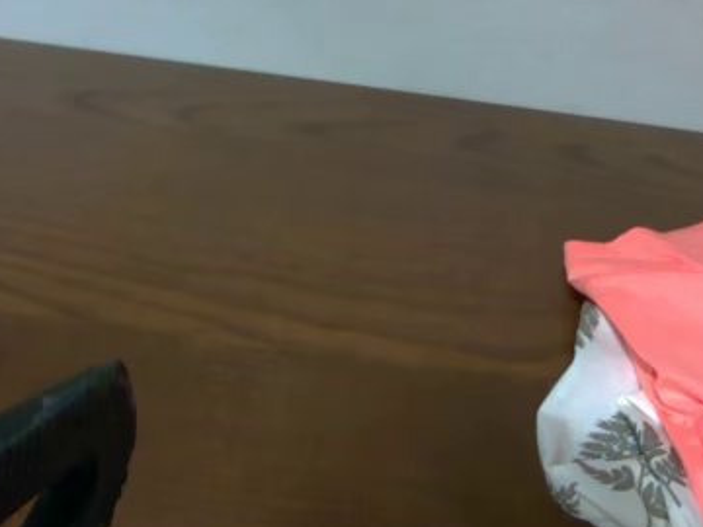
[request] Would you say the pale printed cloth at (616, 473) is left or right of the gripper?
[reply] right
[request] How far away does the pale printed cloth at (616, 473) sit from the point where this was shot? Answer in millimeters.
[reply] 257
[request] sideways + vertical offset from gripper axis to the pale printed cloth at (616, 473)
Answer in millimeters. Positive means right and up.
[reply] 70, -143
